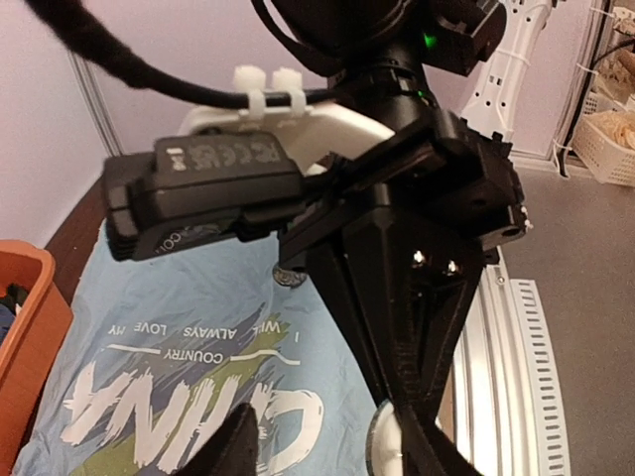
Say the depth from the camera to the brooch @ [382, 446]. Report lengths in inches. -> About 3.9 in
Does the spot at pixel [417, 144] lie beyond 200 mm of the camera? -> No
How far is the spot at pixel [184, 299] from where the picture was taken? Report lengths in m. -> About 0.397 m
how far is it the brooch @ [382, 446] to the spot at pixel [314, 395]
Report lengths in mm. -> About 228 mm
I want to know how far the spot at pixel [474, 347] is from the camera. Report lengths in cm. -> About 33.4 cm
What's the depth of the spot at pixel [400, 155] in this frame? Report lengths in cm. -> About 10.8 cm
